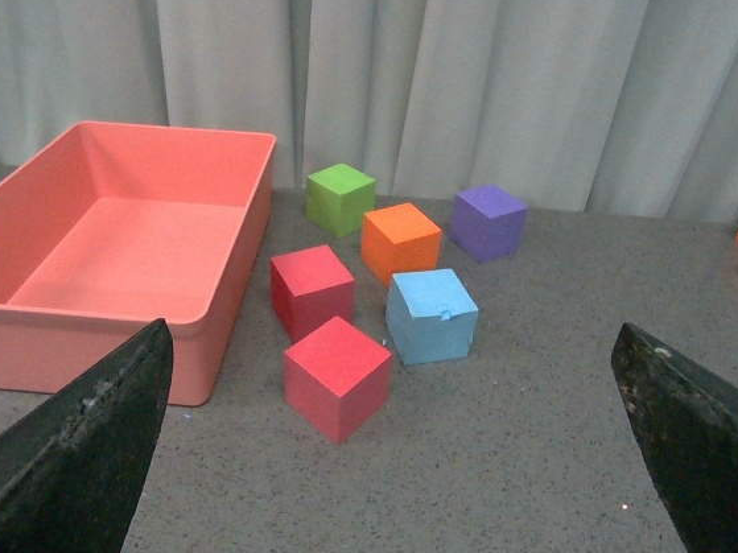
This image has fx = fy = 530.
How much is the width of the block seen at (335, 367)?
Best guess: 8.6 centimetres.
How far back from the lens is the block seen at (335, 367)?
38.2 centimetres, roughly.
